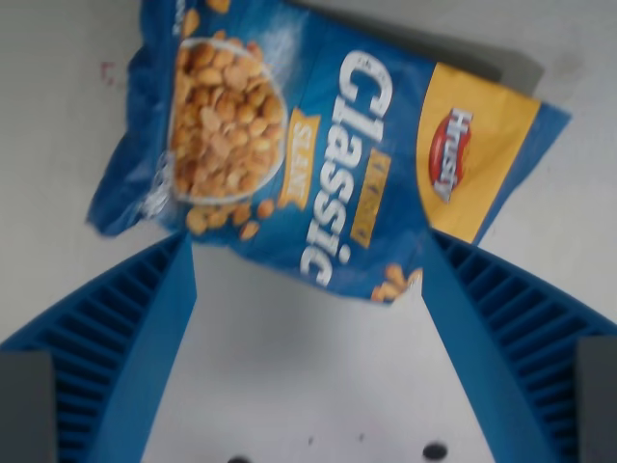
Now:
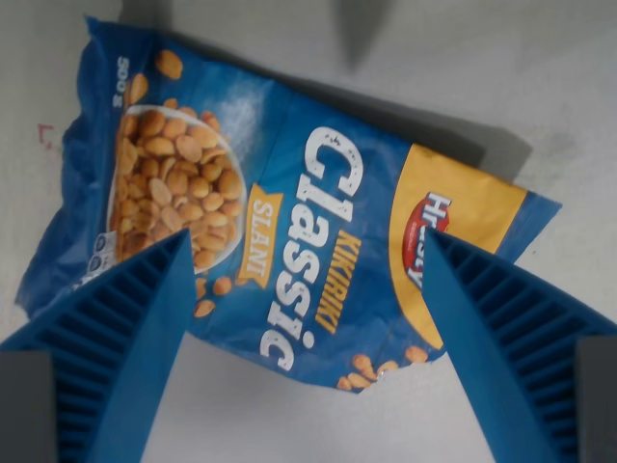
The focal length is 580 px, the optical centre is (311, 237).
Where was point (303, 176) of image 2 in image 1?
[338, 98]
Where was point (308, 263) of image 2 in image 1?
[343, 182]
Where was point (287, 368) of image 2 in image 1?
[325, 282]
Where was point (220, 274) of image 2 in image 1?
[263, 197]
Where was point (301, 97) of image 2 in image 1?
[335, 26]
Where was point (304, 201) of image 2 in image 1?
[339, 122]
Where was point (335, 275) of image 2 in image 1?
[367, 192]
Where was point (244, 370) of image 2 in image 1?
[285, 290]
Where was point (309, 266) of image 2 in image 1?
[344, 185]
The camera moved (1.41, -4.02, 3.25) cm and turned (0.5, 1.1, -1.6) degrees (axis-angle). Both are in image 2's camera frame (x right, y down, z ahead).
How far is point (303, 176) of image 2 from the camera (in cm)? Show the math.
In image 1: (338, 98)
Lens distortion: small
Without the rotation = (338, 98) rotated by (-0.5, -1.1, 1.6) degrees = (331, 104)
Disparity in y = 104 - 176 = -72 px
Pixels from centre = 104 - 237 = -133 px
Depth = (focal length × move down - pixels from centre × move ahead) / disparity = (580 × (-4.02) - (-133) × 3.25) / (-72) = (-2331.6 - (-432.25)) / (-72) = -1899.35 / (-72) = 26.4 cm
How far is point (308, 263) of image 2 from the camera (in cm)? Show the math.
In image 1: (343, 182)
Lens distortion: small
Without the rotation = (343, 182) rotated by (-0.5, -1.1, 1.6) degrees = (333, 188)
Disparity in y = 188 - 263 = -75 px
Pixels from centre = 188 - 237 = -49 px
Depth = (focal length × move down - pixels from centre × move ahead) / disparity = (580 × (-4.02) - (-49) × 3.25) / (-75) = (-2331.6 - (-159.25)) / (-75) = -2172.35 / (-75) = 29.0 cm
